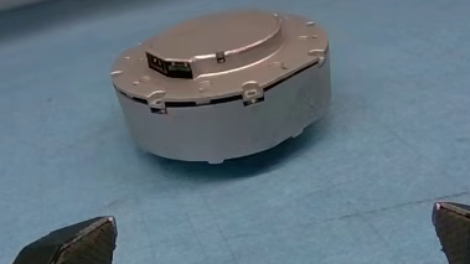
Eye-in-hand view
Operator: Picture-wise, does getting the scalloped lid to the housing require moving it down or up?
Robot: Down.
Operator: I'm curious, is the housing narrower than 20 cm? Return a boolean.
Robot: True
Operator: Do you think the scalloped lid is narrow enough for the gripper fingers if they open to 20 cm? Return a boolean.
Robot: True
